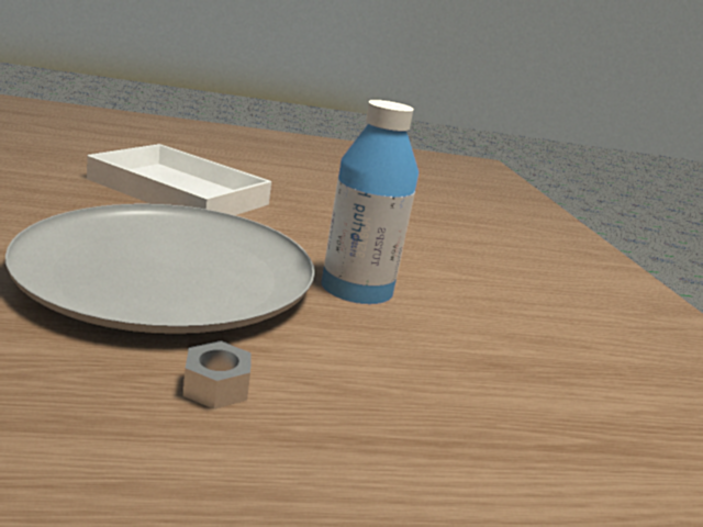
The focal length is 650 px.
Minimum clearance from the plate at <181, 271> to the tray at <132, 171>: 0.008 m
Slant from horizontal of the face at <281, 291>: 14 degrees
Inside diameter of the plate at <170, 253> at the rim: 0.195 m
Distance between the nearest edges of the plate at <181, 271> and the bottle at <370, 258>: 0.009 m
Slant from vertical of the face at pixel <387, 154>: 28 degrees
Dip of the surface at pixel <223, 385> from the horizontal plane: 89 degrees
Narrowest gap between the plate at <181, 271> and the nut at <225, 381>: 0.020 m
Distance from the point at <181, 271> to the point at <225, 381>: 0.153 m
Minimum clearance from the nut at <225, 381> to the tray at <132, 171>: 0.218 m
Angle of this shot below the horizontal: 22 degrees
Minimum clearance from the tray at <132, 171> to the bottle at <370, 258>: 0.125 m
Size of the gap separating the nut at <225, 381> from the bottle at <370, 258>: 0.125 m
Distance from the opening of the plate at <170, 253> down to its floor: 0.014 m
